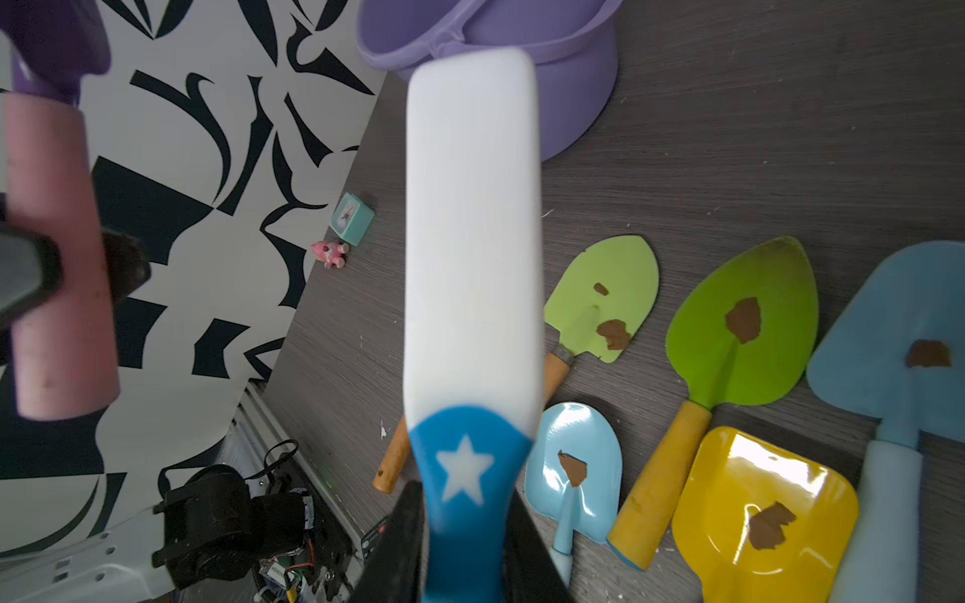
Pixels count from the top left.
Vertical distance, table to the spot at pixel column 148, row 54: 27.6 centimeters
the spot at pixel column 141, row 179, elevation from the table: 24.1 centimeters
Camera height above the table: 28.4 centimeters
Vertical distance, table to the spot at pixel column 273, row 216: 7.4 centimeters
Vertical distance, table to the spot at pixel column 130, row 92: 27.9 centimeters
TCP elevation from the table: 19.8 centimeters
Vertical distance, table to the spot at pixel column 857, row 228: 0.0 centimeters
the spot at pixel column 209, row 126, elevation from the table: 19.5 centimeters
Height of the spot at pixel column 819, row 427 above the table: 0.0 centimeters
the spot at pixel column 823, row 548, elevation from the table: 1.7 centimeters
